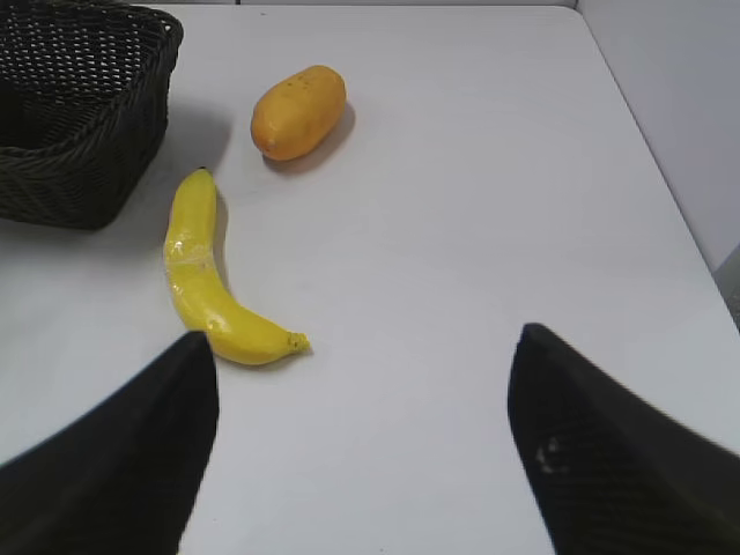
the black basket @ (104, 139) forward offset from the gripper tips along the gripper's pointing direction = 24 centimetres
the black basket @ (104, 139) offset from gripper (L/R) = left by 15 centimetres
